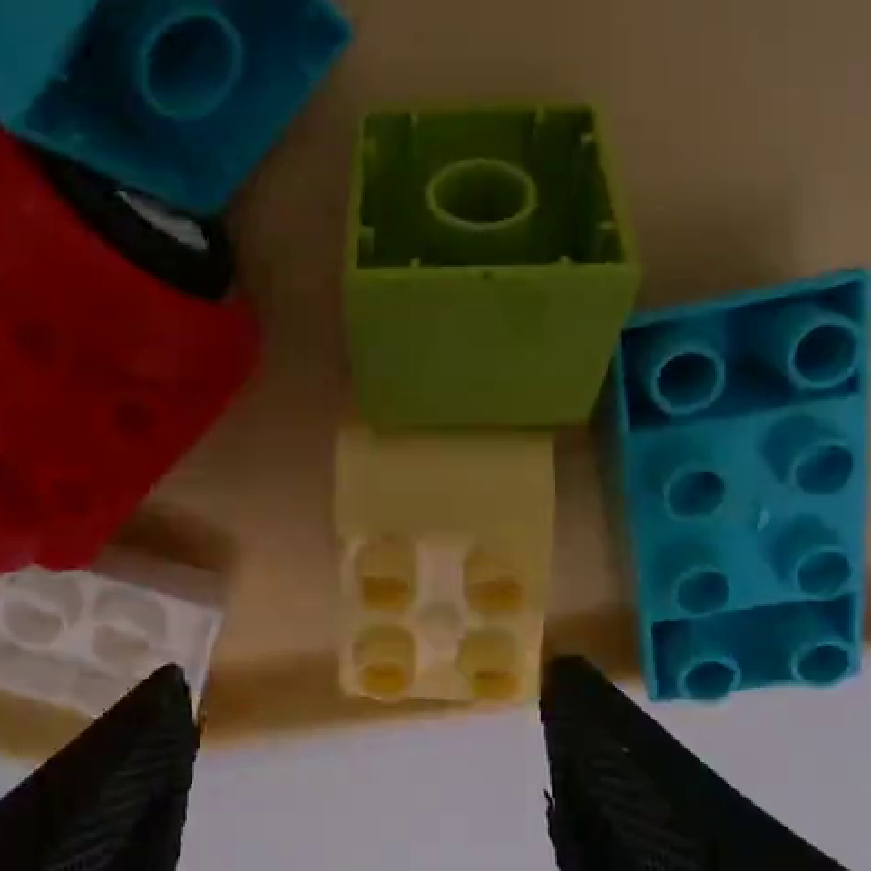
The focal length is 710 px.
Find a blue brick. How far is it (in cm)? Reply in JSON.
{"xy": [753, 483], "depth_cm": 9.6}
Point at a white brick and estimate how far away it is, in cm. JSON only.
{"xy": [28, 626], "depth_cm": 12.2}
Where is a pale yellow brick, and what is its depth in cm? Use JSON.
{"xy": [445, 617], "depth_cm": 11.0}
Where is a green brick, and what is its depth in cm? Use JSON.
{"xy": [490, 345], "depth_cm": 8.5}
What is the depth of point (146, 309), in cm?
8.5
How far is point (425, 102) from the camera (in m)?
0.097
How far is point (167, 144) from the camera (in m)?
0.087
